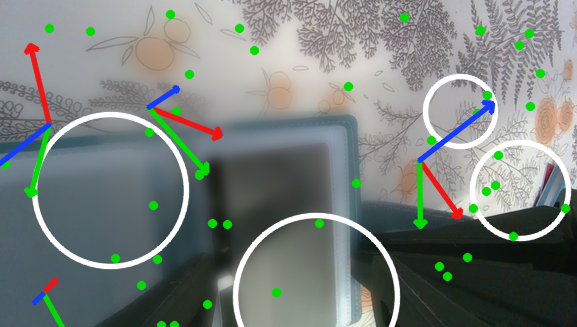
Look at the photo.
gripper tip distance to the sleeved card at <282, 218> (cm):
2
